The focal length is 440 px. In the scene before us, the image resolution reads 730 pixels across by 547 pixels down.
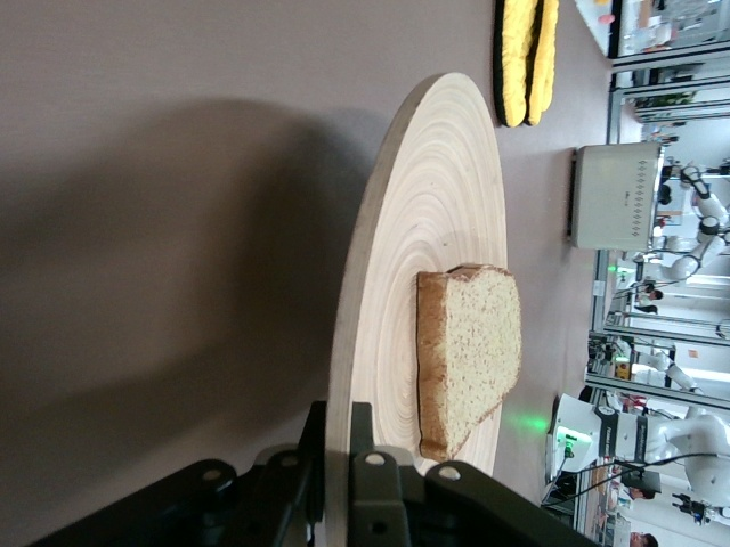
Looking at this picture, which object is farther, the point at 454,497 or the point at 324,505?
the point at 324,505

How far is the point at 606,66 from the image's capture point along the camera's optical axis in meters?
1.406

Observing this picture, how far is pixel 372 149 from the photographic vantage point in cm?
31.3

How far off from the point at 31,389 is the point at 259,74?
0.554ft

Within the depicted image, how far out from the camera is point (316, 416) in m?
0.148

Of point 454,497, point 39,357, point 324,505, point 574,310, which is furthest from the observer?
point 574,310

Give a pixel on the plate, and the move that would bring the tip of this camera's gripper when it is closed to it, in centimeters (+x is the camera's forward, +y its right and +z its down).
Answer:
[439,217], offset (10.3, 5.3, -9.9)

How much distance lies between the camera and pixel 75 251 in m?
0.157

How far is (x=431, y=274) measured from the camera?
255mm

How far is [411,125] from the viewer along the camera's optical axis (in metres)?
0.176

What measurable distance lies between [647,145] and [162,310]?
42.86 inches

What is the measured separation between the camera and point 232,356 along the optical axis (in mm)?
221

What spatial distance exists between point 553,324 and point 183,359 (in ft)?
3.179

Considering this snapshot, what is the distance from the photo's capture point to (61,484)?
6.27 inches

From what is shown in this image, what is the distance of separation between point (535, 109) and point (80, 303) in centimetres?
60.4

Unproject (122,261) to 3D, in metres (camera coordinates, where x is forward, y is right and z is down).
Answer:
(0.172, -0.096, -0.007)

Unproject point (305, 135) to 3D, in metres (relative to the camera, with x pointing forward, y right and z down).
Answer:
(0.253, -0.036, -0.082)

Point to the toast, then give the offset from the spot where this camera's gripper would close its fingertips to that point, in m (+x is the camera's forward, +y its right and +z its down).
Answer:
[470, 353], offset (0.117, 0.075, -0.014)

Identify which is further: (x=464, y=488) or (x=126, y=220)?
(x=126, y=220)
